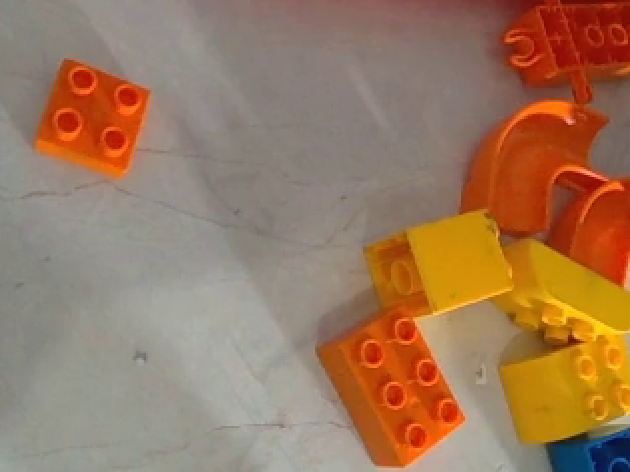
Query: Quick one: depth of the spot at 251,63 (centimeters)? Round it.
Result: 30 cm
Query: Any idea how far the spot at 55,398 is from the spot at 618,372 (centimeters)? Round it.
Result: 22 cm
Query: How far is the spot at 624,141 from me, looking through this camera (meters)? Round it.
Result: 0.39 m
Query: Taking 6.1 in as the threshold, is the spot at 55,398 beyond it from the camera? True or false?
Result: true
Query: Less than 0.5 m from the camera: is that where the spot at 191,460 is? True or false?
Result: true
